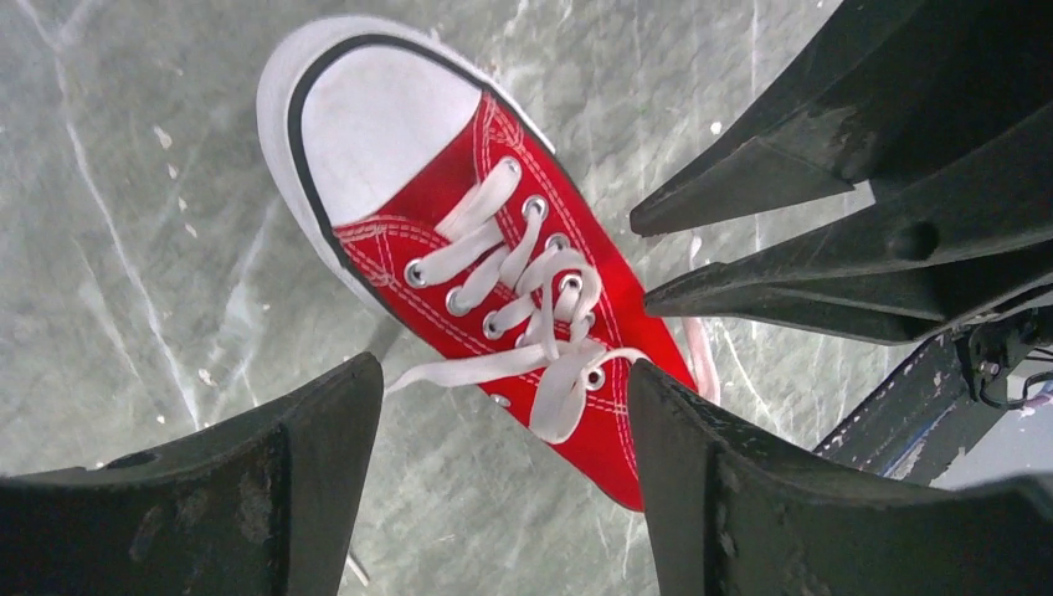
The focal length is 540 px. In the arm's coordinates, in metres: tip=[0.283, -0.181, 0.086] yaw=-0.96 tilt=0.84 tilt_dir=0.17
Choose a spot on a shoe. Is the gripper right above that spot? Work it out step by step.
Shoe: at (440, 207)
Going straight down, the gripper lands at: (461, 338)
Offset right in the picture ≈ -0.005 m
Offset up in the picture ≈ 0.043 m
Picture right, in the arm's axes = (cos(yaw), sin(yaw)) = (cos(-0.96), sin(-0.96)) = (0.574, -0.819)
Picture up, in the arm's axes = (-sin(yaw), cos(yaw)) = (0.819, 0.574)
Move = offset right × picture right + offset up × picture up = -0.005 × (0.574, -0.819) + 0.043 × (0.819, 0.574) = (0.032, 0.029) m
Goal = tip + move = (0.283, -0.181) + (0.032, 0.029) = (0.315, -0.152) m
Length of the move = √(0.032² + 0.029²) = 0.043 m
Lined up (within 0.02 m)? 0.043 ≥ 0.02, so no
